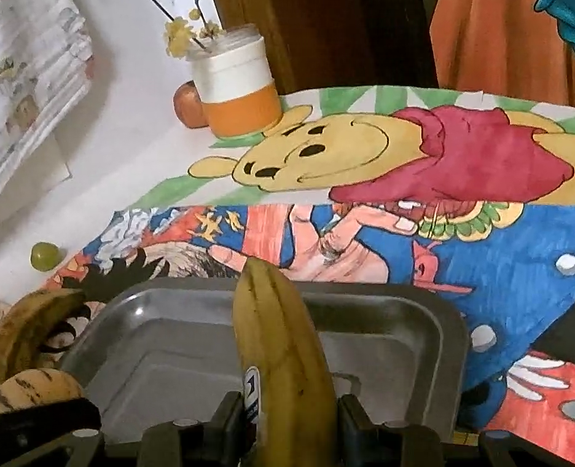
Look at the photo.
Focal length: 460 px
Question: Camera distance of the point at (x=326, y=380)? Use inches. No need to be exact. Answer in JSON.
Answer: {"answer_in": 5}

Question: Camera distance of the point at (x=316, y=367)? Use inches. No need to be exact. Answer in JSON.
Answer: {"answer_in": 5}

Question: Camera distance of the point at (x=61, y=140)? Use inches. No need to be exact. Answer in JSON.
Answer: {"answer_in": 18}

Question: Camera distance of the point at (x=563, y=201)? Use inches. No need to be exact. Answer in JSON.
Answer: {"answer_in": 10}

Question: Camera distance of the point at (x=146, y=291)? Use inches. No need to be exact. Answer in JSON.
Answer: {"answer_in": 10}

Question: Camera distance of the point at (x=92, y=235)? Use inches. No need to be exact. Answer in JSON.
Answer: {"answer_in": 15}

